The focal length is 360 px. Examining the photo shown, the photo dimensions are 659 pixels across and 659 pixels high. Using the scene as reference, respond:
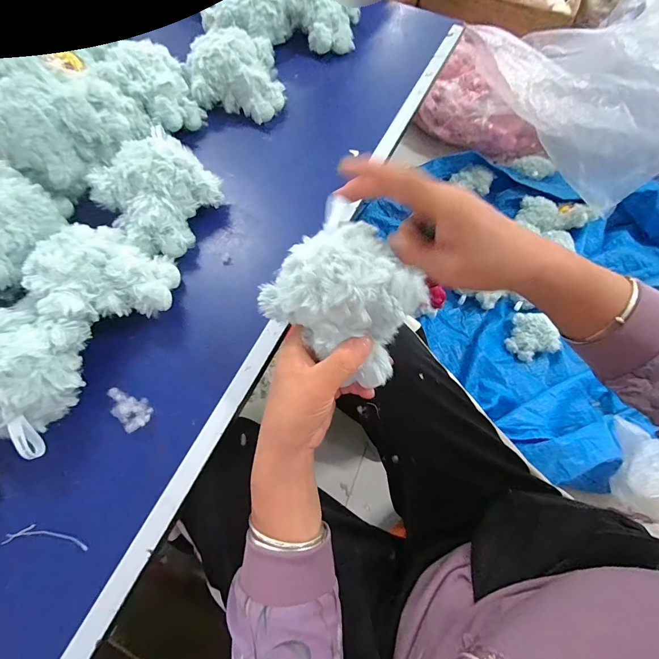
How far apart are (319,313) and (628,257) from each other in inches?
47.14

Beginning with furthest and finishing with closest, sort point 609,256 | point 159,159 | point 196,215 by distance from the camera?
1. point 609,256
2. point 196,215
3. point 159,159

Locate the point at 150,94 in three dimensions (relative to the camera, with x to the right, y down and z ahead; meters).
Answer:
(-0.222, -0.290, 0.443)

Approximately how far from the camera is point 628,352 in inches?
11.37

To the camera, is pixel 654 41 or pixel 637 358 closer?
pixel 637 358

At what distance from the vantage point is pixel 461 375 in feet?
3.000

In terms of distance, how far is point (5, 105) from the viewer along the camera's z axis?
1.153ft

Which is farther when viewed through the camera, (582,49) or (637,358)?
(582,49)

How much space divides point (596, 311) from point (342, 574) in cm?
34.1

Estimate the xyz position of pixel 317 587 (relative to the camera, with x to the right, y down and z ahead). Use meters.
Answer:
(-0.009, 0.210, 0.292)

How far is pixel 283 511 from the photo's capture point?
0.292 meters

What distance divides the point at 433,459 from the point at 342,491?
0.467 meters

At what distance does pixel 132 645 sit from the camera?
0.513 m

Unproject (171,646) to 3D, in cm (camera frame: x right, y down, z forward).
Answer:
(-24.7, 49.6, 56.0)

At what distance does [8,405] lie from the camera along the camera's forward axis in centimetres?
28.3

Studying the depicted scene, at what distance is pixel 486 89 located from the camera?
107.3 centimetres

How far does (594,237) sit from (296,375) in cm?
114.4

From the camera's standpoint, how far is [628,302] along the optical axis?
27.7 centimetres

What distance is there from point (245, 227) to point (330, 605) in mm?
388

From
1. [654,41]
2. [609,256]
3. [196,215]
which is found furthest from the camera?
[609,256]

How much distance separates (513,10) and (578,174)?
57.4 centimetres

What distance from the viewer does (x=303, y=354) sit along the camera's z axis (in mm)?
302

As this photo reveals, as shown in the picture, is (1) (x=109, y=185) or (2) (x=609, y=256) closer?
(1) (x=109, y=185)
